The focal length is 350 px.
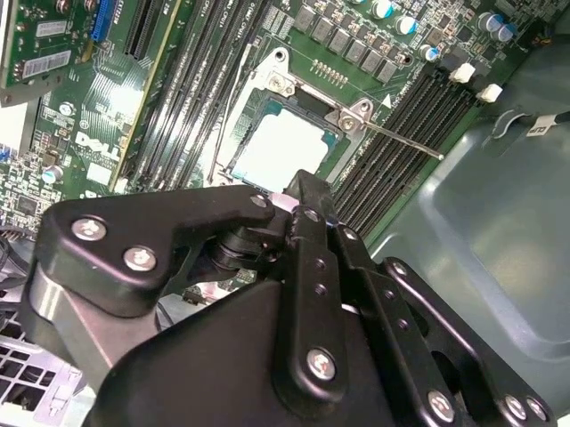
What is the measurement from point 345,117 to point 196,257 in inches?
5.31

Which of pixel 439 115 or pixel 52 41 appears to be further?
pixel 439 115

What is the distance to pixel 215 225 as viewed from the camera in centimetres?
9.6

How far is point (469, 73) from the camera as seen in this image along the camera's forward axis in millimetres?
179

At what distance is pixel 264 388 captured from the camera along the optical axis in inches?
2.39

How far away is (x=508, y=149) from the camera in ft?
0.613

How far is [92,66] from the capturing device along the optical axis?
7.45 inches

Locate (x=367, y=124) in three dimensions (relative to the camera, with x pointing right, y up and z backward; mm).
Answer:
(48, 50, -202)

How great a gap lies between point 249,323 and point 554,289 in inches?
5.10

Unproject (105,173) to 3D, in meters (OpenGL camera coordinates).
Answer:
(-0.113, 0.025, -0.222)

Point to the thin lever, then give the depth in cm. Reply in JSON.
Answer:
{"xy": [406, 140], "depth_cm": 21.1}

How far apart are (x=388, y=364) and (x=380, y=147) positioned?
16.2cm

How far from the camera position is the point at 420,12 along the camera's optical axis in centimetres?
18.1

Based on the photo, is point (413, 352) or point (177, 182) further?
point (177, 182)

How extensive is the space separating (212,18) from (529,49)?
0.565ft

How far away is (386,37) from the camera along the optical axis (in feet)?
0.612

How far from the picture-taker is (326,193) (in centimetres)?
15.5

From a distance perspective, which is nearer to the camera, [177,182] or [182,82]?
[182,82]
